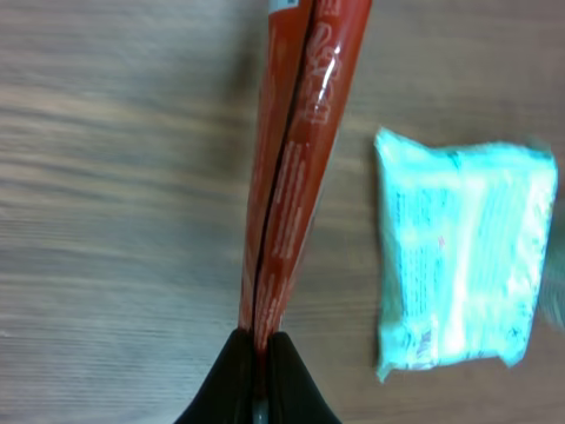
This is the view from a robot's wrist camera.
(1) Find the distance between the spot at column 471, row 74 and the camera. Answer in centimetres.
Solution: 18.2 centimetres
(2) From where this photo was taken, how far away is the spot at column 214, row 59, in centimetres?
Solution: 16.1 centimetres
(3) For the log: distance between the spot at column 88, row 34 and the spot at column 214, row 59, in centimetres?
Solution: 5.2 centimetres
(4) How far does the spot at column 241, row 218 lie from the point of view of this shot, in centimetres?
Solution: 18.2 centimetres
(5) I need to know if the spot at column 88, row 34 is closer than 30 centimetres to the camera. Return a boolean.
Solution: true
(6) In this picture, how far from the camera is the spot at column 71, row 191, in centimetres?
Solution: 16.6 centimetres
